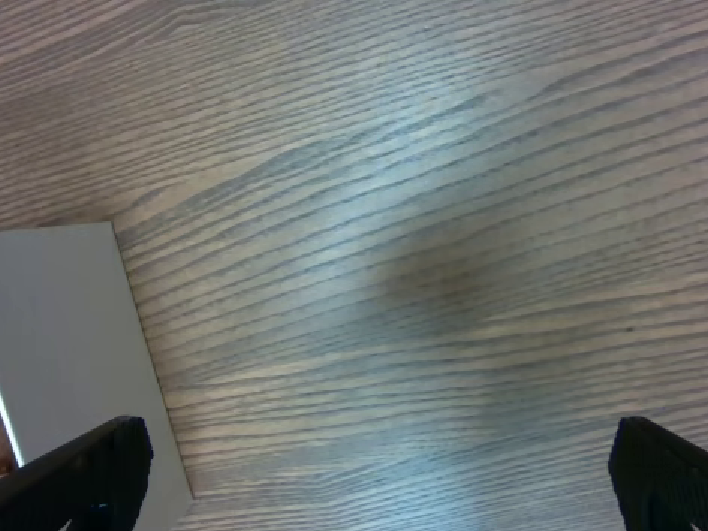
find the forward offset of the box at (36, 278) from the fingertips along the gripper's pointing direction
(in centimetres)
13.0 cm

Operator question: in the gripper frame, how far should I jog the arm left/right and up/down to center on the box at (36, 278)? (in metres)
0.158 m left and 0.027 m down

